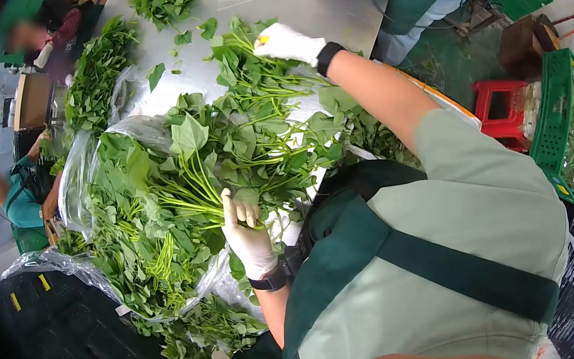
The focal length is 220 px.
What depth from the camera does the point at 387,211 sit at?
207mm

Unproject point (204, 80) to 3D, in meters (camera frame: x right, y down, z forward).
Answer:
(-0.225, -0.261, 0.516)

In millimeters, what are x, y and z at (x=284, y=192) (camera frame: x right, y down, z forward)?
(-6, 31, 505)

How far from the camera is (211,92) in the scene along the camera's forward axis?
517 millimetres

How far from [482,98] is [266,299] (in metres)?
1.48

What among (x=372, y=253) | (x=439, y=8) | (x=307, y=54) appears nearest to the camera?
(x=372, y=253)

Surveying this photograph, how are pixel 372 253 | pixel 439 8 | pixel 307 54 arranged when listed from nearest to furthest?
pixel 372 253
pixel 307 54
pixel 439 8

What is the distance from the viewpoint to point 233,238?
13.54 inches

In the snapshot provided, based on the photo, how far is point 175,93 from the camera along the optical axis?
54.4 centimetres

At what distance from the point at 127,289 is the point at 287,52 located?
803 mm

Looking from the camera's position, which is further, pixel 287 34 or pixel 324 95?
pixel 324 95

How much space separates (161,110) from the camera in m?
0.57

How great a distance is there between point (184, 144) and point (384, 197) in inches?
13.67

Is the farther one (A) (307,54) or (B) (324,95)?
(B) (324,95)

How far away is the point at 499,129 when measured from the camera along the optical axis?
0.70m

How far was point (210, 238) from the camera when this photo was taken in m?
0.46

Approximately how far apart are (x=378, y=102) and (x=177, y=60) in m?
0.56

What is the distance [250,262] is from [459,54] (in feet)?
5.42

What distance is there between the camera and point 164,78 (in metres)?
0.54

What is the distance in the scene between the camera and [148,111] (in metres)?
0.58

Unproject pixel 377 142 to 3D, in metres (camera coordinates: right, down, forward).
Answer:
(0.432, -0.175, 0.973)

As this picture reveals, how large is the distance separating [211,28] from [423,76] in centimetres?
123.7
